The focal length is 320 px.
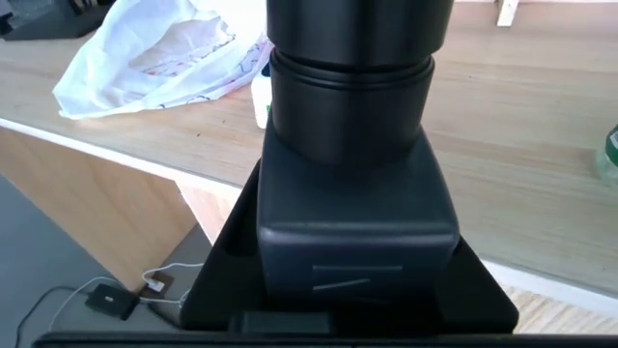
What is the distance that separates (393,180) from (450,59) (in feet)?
1.353

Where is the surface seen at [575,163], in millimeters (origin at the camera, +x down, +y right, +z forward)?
(-9, 223, 262)

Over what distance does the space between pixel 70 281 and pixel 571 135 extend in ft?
6.504

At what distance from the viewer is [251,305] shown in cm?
7.0

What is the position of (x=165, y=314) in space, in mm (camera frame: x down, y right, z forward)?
(603, -614, 1361)

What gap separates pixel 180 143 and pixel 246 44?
17.9cm

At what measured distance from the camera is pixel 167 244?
55.91 inches

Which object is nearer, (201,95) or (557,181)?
(557,181)

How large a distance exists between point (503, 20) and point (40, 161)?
1.150m

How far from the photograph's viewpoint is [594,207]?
0.231 meters

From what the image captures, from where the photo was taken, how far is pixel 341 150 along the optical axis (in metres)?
0.068

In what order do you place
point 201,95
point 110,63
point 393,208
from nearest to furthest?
point 393,208
point 201,95
point 110,63

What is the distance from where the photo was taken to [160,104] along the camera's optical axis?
1.319ft

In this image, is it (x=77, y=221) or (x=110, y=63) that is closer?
(x=110, y=63)

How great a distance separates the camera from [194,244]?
1.496 metres

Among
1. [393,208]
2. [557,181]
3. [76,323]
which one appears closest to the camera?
[393,208]

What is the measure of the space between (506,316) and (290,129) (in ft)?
0.203

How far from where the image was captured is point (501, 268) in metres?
0.213

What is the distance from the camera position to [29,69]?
0.636 meters

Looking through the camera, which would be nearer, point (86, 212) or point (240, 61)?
point (240, 61)

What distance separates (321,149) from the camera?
0.069m

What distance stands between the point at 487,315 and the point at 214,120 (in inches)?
14.77

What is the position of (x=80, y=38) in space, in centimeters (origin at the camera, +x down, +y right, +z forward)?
(-32.4, -53.7, 74.2)
